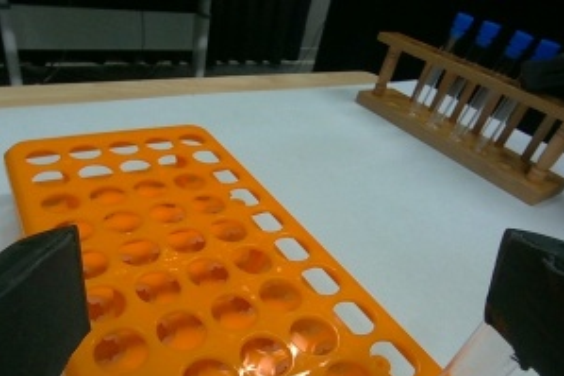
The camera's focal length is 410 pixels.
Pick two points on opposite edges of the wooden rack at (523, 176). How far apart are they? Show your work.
Real span ≈ 21.6 cm
Edge pixels: (378, 81), (559, 157)
Span in pixels = √((559 - 378)² + (157 - 81)²) = 196 px
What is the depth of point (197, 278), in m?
0.176
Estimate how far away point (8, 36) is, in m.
1.412
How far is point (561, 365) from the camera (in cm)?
7.0
